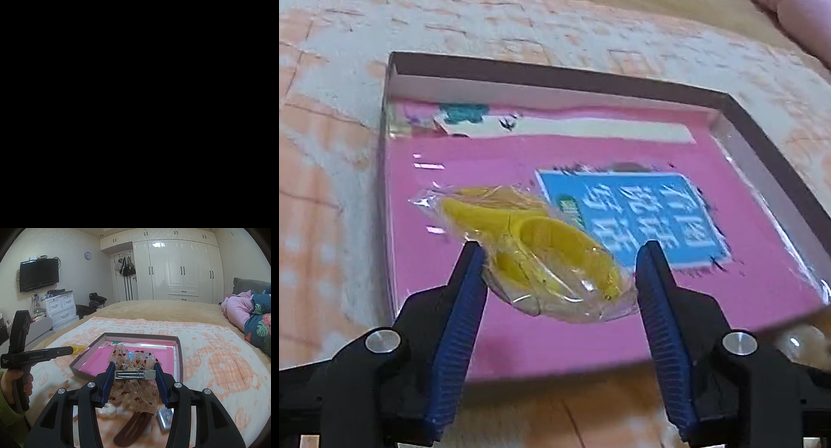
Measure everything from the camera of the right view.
Are the camera and the shallow brown box at (779, 167) separated by more than 23 inches? Answer yes or no. -> No
What's the depth of the spot at (429, 181) in this frame? Answer in a sentence. -> Seen from the camera, the spot at (429, 181) lies at a depth of 10.4 inches.
Distance of the spot at (352, 181) from the lens? Answer in a sentence. -> The camera's distance to the spot at (352, 181) comes out to 9.7 inches.
